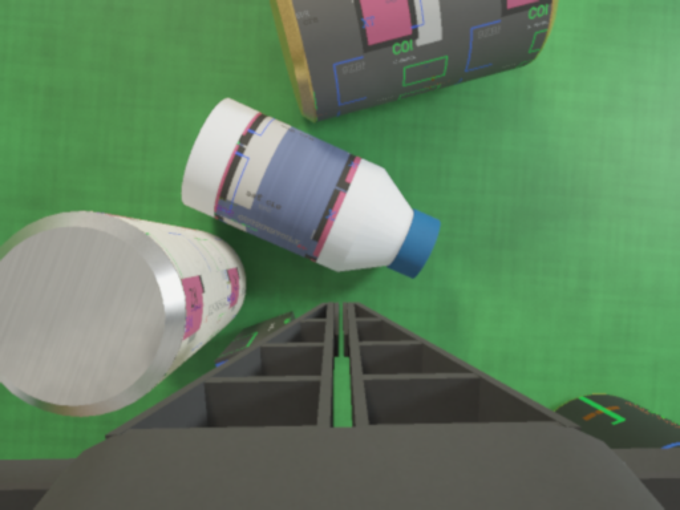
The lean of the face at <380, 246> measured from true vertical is 50°.
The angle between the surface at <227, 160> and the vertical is 85°.
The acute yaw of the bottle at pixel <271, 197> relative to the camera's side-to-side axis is 24°.
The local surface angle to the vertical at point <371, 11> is 71°.
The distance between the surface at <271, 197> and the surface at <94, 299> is 0.098 m.
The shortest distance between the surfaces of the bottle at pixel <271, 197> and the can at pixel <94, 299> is 0.008 m.
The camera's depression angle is 87°.
